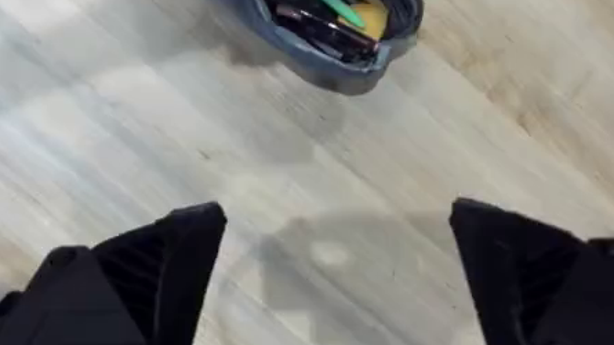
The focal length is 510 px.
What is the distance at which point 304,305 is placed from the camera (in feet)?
1.505

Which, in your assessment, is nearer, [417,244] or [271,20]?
[271,20]

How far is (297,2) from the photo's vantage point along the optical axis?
433 mm

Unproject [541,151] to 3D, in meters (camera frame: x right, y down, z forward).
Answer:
(0.220, -0.020, 0.462)

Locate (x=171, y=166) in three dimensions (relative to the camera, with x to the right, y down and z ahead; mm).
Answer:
(-122, -6, 465)

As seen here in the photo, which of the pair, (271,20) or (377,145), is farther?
(377,145)

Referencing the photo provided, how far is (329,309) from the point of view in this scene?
458 mm

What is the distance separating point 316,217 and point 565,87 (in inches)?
10.39

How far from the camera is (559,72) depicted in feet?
1.525

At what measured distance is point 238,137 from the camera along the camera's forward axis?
0.466 meters

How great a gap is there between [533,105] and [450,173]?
10.2 centimetres

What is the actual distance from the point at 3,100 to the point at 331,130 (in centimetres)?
29.6

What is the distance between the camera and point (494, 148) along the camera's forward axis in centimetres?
46.3

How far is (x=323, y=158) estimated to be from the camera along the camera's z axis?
0.464 m

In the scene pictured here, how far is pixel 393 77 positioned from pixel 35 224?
13.79 inches

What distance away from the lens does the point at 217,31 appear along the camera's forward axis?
1.541 feet

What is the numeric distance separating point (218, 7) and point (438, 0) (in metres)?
0.204

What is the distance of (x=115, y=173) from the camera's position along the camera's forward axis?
465 millimetres

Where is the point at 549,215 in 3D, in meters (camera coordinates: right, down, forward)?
(0.227, 0.041, 0.460)

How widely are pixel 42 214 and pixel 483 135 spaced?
40.8 cm
